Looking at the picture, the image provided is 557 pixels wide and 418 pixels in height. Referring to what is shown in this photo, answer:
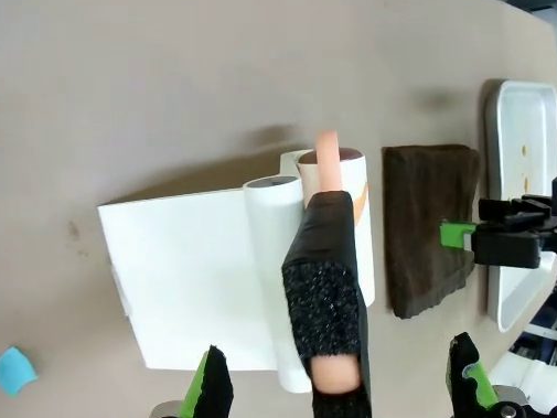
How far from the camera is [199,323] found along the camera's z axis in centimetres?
20.5

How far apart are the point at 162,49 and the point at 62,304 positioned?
0.153m

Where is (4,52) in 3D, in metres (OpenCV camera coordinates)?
(-0.141, -0.081, 0.160)

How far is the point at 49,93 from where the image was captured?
179 millimetres

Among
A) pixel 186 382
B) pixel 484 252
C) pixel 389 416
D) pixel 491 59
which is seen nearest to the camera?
pixel 186 382

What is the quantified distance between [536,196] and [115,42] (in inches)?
15.56

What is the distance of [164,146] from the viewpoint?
222 mm

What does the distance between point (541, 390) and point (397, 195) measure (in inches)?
26.73

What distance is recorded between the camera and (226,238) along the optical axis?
189 millimetres

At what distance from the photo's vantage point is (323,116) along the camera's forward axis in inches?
11.42

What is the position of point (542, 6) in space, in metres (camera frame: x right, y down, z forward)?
(2.157, -1.731, 2.520)

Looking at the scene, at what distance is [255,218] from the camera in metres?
0.169

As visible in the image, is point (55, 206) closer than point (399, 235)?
Yes

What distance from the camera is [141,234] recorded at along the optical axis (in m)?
0.199

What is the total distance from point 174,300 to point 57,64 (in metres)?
0.140

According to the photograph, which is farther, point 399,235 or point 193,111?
point 399,235

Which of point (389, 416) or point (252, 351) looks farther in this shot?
point (389, 416)

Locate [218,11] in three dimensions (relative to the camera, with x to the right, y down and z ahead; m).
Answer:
(-0.039, -0.124, 0.230)

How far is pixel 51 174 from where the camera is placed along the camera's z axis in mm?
185

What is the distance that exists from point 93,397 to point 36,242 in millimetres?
99

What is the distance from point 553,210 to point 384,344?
0.206 m

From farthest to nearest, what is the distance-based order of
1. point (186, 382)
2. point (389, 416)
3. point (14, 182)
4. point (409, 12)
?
point (389, 416)
point (409, 12)
point (186, 382)
point (14, 182)

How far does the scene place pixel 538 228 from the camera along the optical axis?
295mm
